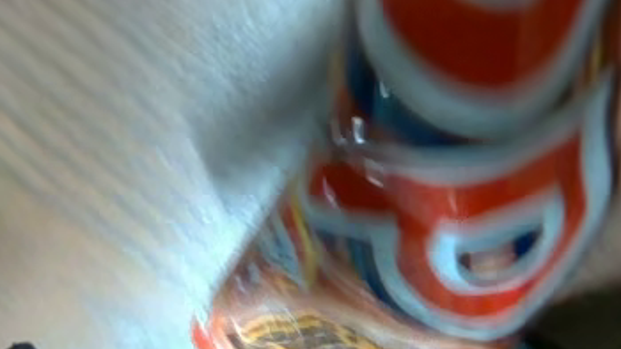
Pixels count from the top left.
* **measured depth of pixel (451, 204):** 3.0 in.
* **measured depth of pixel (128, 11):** 3.7 in.
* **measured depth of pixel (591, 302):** 3.5 in.
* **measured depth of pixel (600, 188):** 2.9 in.
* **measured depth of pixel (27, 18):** 4.1 in.
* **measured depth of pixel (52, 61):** 4.3 in.
